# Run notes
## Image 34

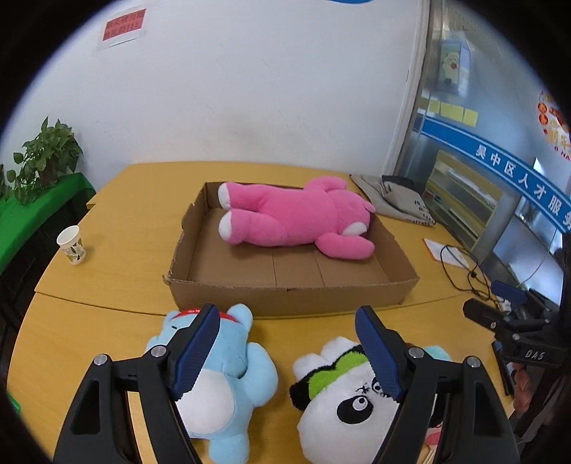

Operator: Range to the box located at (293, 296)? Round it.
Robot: Estimated at 31 cm.
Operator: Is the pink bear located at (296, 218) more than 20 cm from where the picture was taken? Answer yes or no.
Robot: Yes.
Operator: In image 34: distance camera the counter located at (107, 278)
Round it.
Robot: I'd say 33 cm.
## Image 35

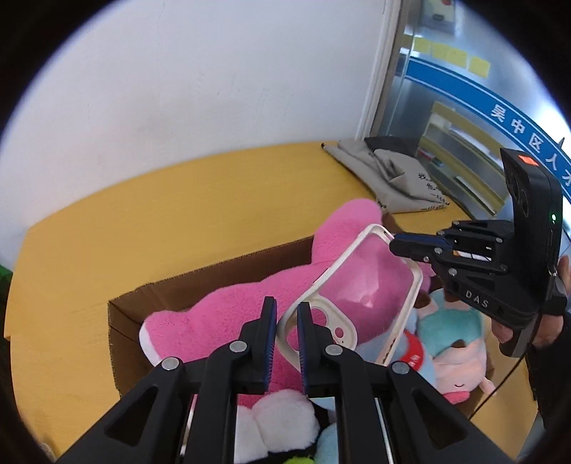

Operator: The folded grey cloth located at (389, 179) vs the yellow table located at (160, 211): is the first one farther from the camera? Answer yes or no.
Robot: Yes.
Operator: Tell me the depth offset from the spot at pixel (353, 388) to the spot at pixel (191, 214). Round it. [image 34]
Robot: Around 22 cm, I think.
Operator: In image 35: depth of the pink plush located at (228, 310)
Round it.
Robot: It's 19 cm away.
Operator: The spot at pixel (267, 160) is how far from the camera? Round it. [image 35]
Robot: 58 cm or so.
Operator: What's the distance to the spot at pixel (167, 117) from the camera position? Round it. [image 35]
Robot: I'd say 43 cm.
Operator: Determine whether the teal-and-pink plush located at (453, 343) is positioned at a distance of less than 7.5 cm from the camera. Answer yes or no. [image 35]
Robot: No.
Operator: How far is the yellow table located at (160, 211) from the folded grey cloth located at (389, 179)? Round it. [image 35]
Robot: 55 cm or so.
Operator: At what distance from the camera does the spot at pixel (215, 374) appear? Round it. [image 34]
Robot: Looks like 19 cm.
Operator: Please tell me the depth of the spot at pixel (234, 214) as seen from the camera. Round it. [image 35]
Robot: Roughly 43 cm.
